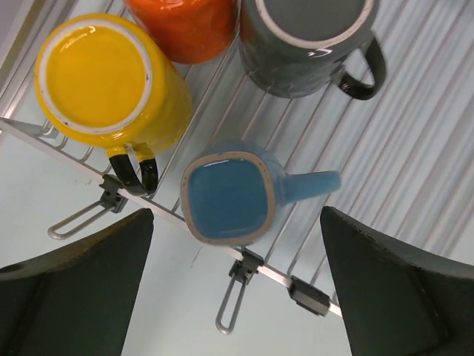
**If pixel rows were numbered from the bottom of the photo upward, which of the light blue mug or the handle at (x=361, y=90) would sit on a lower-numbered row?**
The light blue mug

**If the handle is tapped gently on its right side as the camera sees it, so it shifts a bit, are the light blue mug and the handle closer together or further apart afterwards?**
Closer together

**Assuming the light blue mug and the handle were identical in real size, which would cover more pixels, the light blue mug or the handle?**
The light blue mug

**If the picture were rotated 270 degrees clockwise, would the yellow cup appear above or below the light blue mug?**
Below

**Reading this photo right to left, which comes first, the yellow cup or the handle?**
The handle

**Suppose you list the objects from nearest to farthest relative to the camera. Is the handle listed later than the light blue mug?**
Yes

